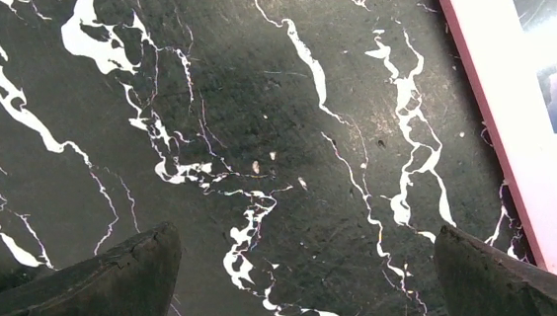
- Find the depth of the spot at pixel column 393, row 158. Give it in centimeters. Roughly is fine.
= 25
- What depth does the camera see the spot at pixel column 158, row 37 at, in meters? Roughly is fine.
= 0.23
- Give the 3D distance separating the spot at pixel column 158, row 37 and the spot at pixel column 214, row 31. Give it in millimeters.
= 29
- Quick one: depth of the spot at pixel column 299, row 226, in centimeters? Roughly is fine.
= 26
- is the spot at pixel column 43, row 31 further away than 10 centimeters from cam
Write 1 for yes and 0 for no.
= 1
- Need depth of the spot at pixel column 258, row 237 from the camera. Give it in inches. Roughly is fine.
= 10
